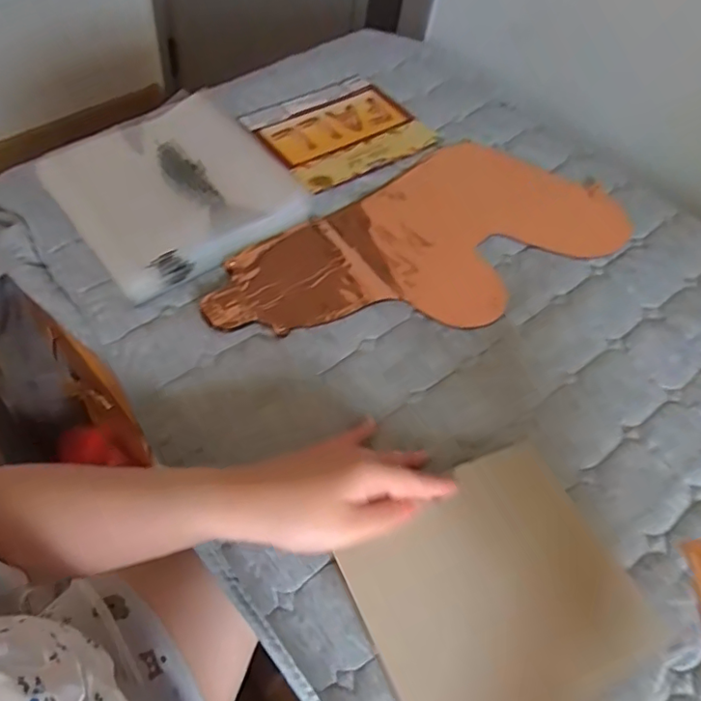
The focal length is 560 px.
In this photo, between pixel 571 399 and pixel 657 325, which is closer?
pixel 571 399

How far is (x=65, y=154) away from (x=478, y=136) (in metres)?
0.47

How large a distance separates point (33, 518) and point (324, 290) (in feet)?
1.04

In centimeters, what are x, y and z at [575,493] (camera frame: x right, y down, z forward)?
(17.3, 11.3, 45.4)

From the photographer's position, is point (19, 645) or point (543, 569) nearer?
point (19, 645)

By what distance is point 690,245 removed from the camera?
2.080ft

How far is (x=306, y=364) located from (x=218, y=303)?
3.86 inches

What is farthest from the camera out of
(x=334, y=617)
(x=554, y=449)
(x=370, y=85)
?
(x=370, y=85)

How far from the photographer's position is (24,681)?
9.95 inches

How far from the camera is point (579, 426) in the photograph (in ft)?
1.62

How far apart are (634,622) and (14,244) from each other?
0.61 meters

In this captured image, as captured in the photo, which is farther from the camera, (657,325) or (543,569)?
(657,325)

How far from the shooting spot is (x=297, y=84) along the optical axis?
0.71 m

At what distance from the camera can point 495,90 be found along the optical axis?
760mm

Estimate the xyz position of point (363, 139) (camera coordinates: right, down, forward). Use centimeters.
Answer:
(1.2, -24.8, 68.1)

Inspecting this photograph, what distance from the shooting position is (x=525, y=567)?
1.425 feet

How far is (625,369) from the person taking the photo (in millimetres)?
534

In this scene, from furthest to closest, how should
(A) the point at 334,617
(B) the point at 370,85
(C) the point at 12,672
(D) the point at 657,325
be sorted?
(B) the point at 370,85
(D) the point at 657,325
(A) the point at 334,617
(C) the point at 12,672

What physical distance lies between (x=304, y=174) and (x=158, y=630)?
504mm

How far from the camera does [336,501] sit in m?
0.36

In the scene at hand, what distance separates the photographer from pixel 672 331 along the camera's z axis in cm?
56.7

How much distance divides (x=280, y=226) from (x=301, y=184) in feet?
0.25

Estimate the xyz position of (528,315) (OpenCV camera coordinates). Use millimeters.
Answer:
(165, -32, 554)
